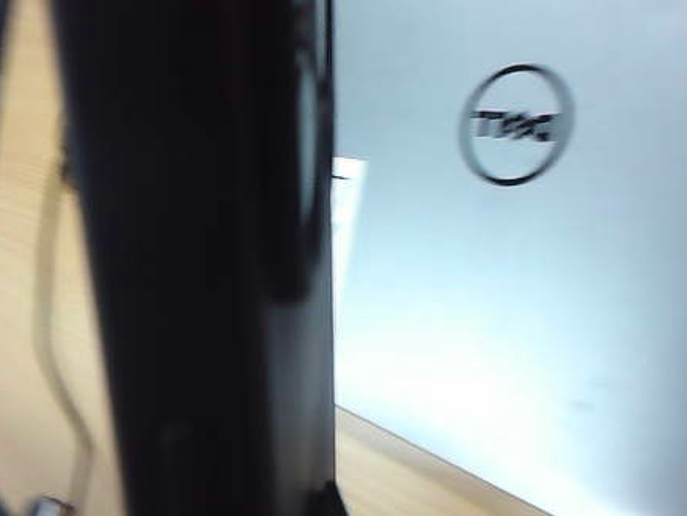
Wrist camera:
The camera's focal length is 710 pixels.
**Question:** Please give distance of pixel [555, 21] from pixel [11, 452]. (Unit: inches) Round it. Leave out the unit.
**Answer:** 19

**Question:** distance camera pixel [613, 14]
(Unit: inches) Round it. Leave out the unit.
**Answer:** 8

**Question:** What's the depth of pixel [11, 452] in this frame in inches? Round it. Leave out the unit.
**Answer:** 21

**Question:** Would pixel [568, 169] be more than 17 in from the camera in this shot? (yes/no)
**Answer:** No.

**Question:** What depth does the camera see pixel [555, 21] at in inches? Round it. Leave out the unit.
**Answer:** 9

